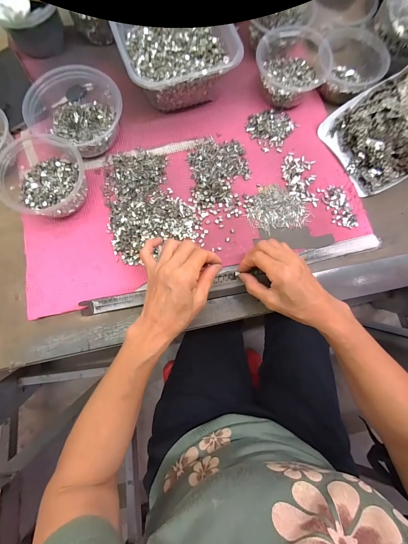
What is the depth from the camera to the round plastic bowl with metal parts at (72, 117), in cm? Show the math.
Edges: (22, 111), (122, 111)
True size across the line of sight ≈ 15.6 cm
Size in pixels = 122 − 22 = 100 px
Focal length ≈ 250 px
Depth = focal length × true size / size in pixels = 250 × 15.6 / 100 = 39.0 cm
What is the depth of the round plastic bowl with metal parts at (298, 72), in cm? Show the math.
Edges: (291, 25), (291, 107)
True size across the line of sight ≈ 13.7 cm
Size in pixels = 107 − 25 = 82 px
Depth = focal length × true size / size in pixels = 250 × 13.7 / 82 = 41.8 cm
